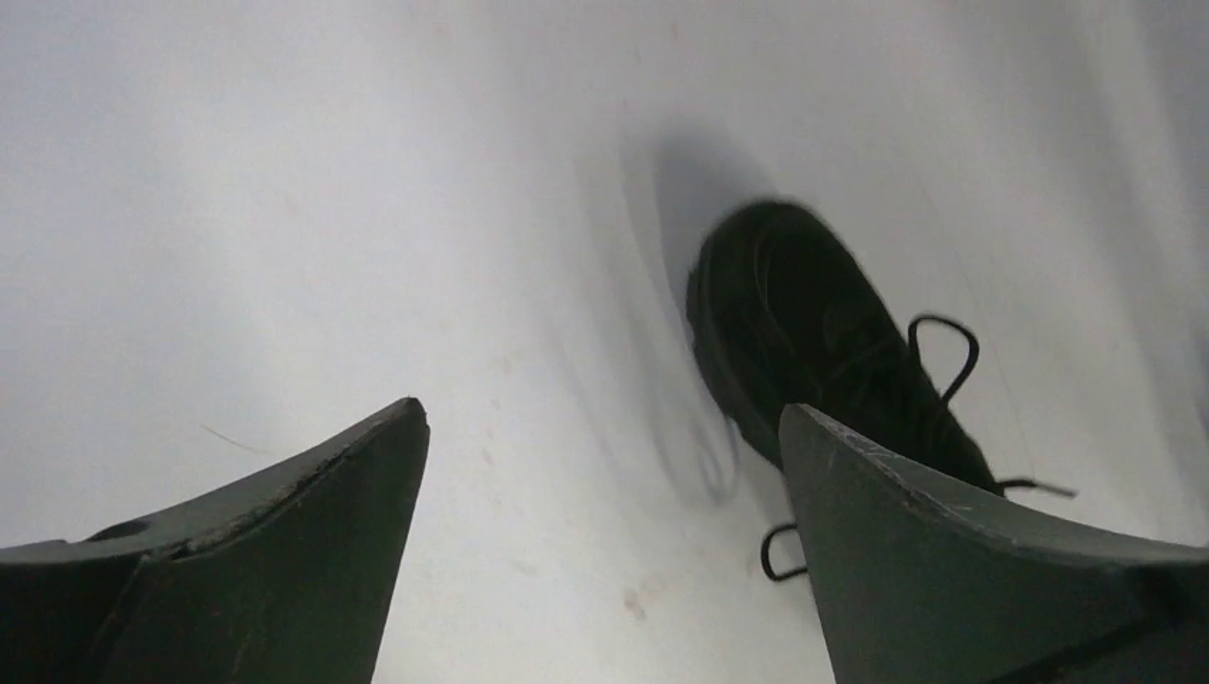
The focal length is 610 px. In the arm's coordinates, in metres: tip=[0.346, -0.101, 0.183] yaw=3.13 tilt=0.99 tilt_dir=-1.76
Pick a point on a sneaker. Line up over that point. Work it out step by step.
Sneaker: at (813, 335)
Where the gripper would land: (515, 406)
Offset right in the picture ~ 0.135 m
Offset up in the picture ~ 0.034 m
Picture right, in the arm's axes = (cos(yaw), sin(yaw)) = (cos(3.13), sin(3.13)) = (-1.000, 0.012)
Picture up, in the arm's axes = (-sin(yaw), cos(yaw)) = (-0.012, -1.000)
Move = offset right * picture right + offset up * picture up = 0.135 * (-1.000, 0.012) + 0.034 * (-0.012, -1.000) = (-0.135, -0.032) m
New position = tip + move = (0.346, -0.101) + (-0.135, -0.032) = (0.211, -0.133) m
Distance to move = sqrt((-0.135)**2 + (-0.032)**2) = 0.139 m
Lined up to begin with (within 0.02 m)? 0.139 >= 0.02, so no
